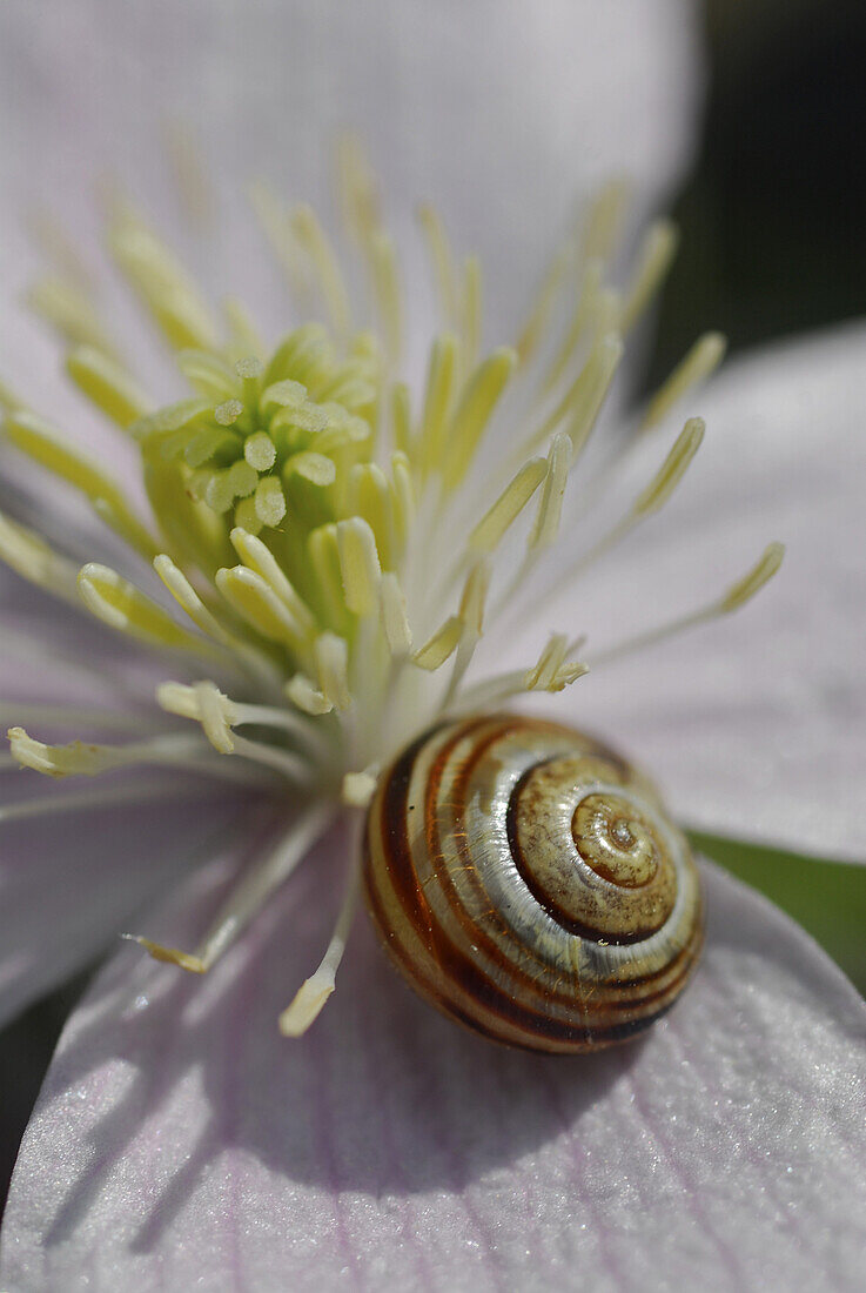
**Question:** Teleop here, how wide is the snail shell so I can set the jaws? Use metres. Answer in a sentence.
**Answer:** A grasp on the snail shell requires a jaw opening of about 0.011 metres.

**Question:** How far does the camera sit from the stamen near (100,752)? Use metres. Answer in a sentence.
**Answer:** In this image, the depth of the stamen near (100,752) is roughly 0.070 metres.

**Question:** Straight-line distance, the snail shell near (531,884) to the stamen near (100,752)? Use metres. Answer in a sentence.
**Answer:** The 3D distance between the snail shell near (531,884) and the stamen near (100,752) comes to 0.016 metres.

